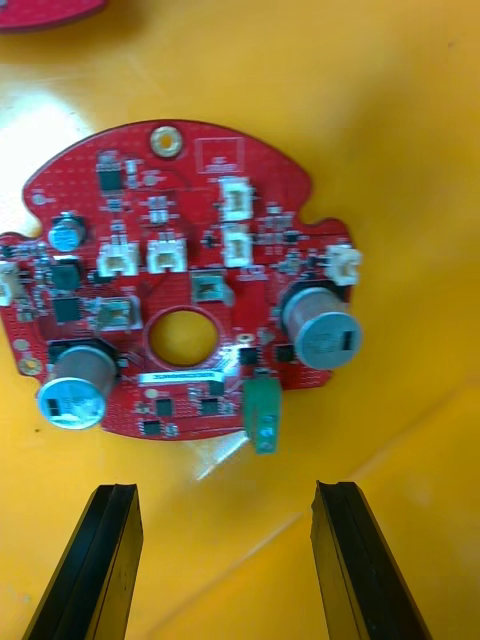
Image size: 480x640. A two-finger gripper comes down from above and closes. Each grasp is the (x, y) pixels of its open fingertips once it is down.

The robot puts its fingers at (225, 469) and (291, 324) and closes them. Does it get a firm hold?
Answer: No

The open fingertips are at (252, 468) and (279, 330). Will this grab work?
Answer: No

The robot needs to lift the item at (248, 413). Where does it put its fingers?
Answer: [[206, 402], [308, 409]]

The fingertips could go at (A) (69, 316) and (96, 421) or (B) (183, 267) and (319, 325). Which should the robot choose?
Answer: A

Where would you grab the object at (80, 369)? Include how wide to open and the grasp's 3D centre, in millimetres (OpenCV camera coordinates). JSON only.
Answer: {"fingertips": [[6, 348], [153, 394]], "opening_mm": 39, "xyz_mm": [-38, 16, 103]}

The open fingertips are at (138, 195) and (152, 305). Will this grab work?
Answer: Yes

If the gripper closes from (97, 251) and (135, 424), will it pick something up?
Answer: No

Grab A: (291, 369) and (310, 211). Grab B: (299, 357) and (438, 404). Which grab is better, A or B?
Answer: A

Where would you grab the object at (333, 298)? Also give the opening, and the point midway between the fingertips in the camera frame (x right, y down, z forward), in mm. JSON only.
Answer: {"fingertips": [[241, 297], [386, 297]], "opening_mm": 38, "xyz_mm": [22, -3, 99]}

